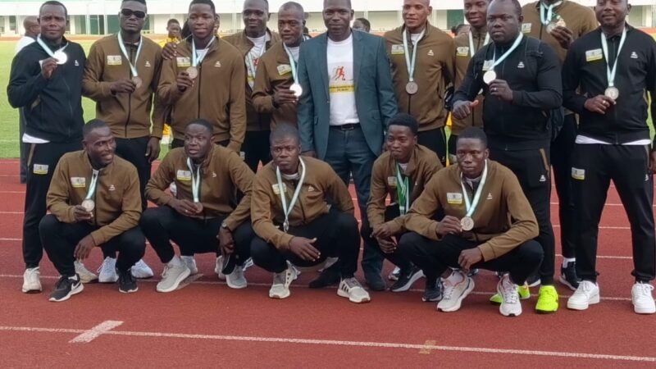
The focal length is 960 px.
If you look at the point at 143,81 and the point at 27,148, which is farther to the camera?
the point at 27,148

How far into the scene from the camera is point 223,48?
738cm

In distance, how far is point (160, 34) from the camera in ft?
203

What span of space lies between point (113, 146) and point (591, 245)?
3.40 meters

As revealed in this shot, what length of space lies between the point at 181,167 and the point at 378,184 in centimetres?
150

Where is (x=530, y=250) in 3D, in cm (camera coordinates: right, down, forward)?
(129, 42, 610)

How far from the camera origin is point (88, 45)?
161ft

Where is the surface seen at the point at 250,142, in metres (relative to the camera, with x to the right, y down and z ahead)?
(-0.63, -0.34, 7.78)

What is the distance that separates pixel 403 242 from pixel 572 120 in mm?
1617

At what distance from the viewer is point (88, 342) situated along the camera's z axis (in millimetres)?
5609

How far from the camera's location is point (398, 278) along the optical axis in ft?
23.3

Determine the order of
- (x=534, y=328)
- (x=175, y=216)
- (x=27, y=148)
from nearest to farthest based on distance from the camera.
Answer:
(x=534, y=328)
(x=175, y=216)
(x=27, y=148)

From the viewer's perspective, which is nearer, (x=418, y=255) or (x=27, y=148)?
(x=418, y=255)

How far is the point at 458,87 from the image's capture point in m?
6.91

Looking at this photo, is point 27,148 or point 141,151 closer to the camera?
point 141,151

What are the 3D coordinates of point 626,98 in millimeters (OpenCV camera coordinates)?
(1896, -544, 6066)

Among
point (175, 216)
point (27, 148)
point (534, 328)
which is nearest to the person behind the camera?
point (534, 328)

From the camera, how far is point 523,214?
20.1 feet

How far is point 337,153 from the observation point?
7.10m

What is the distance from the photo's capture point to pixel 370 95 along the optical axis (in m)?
6.96

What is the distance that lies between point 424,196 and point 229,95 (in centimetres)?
186

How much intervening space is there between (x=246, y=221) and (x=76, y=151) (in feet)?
4.45

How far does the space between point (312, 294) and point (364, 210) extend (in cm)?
77
